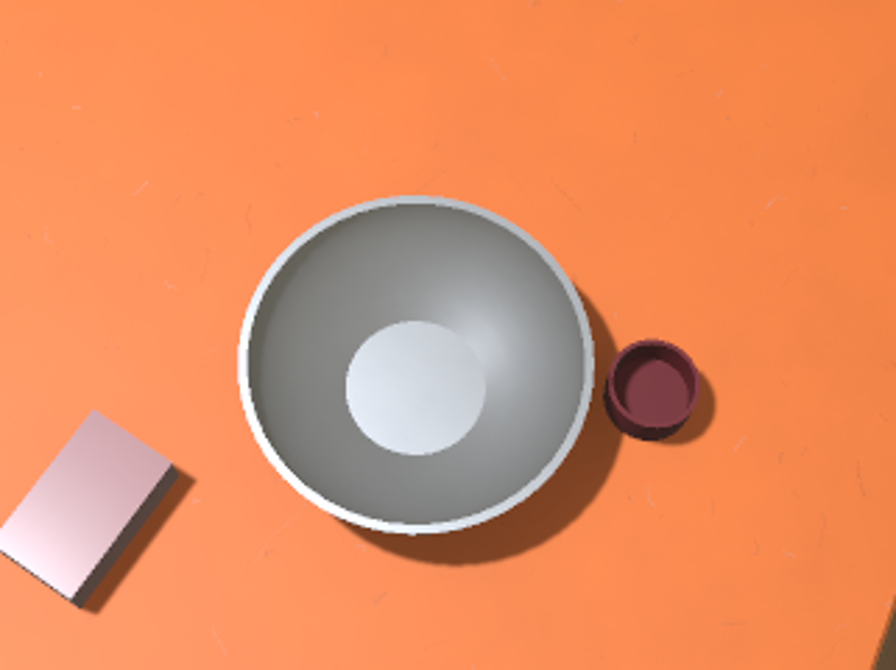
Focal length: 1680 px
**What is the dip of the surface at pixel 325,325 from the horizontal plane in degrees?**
34°

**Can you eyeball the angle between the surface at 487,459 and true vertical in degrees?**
56°

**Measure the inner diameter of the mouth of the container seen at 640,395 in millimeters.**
32 mm

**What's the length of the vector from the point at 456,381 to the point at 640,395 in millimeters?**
74 mm

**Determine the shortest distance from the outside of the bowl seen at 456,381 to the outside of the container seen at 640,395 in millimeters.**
13 mm

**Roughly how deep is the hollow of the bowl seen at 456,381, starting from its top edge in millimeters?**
36 mm

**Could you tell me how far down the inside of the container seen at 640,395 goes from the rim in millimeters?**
16 mm

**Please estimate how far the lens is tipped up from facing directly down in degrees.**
20°

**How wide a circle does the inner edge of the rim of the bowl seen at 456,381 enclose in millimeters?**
128 mm

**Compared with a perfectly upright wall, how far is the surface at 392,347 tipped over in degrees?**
90°

